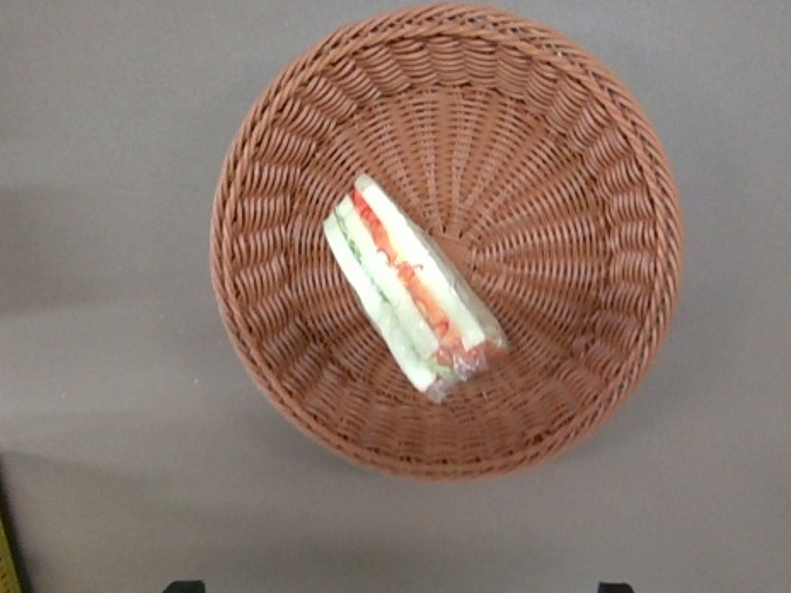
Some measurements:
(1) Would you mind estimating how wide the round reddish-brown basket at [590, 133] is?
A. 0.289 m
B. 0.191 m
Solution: A
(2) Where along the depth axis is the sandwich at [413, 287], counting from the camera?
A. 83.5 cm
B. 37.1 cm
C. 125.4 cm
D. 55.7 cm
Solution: B
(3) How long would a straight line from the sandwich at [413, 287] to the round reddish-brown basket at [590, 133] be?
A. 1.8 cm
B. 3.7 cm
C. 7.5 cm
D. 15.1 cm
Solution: D
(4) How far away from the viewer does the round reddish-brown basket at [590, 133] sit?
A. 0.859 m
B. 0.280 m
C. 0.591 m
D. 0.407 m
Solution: D
